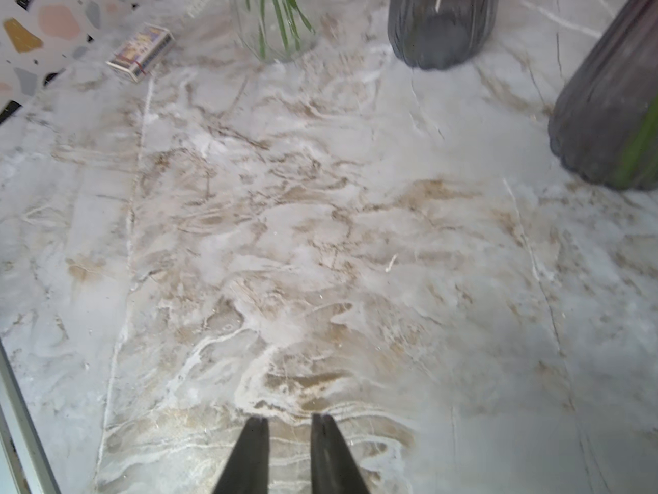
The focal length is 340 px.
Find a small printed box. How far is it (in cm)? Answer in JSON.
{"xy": [139, 52], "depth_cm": 50.3}
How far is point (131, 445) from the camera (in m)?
0.277
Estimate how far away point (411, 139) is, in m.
0.333
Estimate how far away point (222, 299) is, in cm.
31.3
